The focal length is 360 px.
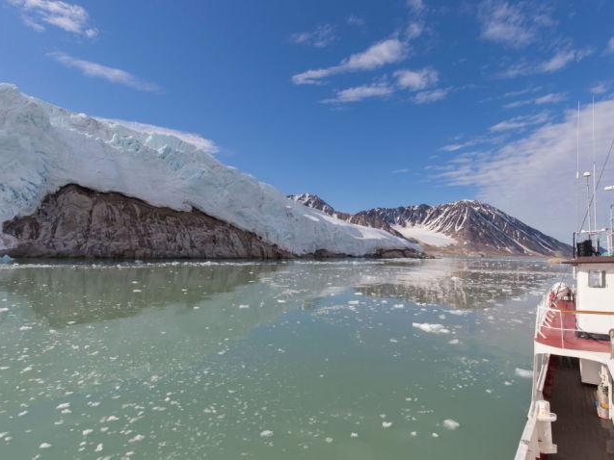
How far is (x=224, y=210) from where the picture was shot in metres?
54.9

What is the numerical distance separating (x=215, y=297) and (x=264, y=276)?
11.9m

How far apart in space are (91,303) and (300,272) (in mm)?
21219

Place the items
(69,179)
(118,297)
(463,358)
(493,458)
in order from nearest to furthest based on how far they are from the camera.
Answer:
(493,458) → (463,358) → (118,297) → (69,179)

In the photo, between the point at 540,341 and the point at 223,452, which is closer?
the point at 223,452

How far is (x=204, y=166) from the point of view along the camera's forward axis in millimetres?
53595

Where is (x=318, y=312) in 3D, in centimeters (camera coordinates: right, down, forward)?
(52, 346, 1509)

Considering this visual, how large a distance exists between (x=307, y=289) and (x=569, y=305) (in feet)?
47.1

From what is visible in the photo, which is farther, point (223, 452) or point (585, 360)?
point (585, 360)

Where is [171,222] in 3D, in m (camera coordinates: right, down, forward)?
(-18.89, -0.99, 51.88)

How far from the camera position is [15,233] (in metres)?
39.1

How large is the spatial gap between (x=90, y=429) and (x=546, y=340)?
309 inches

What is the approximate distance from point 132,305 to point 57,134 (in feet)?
124

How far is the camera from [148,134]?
186 ft

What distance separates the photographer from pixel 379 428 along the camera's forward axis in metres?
5.64

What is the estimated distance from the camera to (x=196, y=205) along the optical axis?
53.1 m

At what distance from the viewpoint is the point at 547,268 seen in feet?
212

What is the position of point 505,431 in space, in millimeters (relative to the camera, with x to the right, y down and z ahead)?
(3154, 3200, 5523)

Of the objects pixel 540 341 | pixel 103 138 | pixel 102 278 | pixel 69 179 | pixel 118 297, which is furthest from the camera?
pixel 103 138

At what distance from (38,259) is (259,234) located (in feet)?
91.6

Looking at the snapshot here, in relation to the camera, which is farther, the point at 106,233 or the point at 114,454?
the point at 106,233

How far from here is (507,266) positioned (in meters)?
69.9

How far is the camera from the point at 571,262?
789 centimetres
